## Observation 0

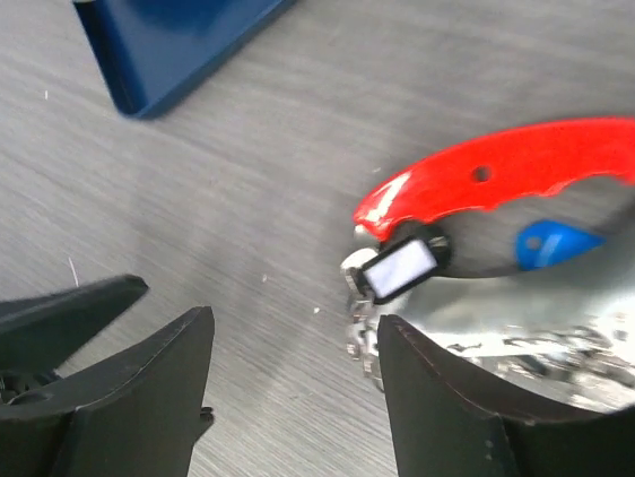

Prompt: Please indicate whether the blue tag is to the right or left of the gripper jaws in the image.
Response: Right

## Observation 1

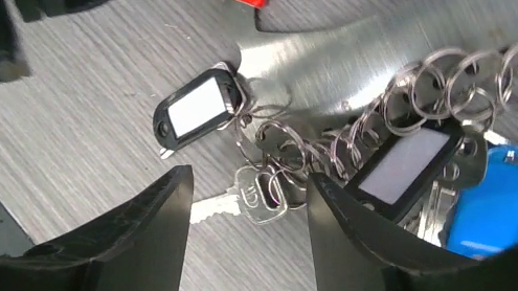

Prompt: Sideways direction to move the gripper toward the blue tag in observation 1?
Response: Right

